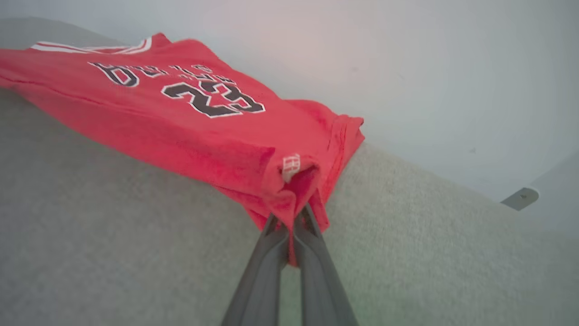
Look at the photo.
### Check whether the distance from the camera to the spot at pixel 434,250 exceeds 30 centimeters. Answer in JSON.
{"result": false}

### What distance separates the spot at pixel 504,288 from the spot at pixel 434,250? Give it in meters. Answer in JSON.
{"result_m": 0.063}

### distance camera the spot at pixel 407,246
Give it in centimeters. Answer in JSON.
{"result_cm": 17.7}

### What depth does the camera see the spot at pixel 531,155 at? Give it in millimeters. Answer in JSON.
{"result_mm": 319}

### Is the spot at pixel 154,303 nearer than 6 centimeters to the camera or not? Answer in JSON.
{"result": false}

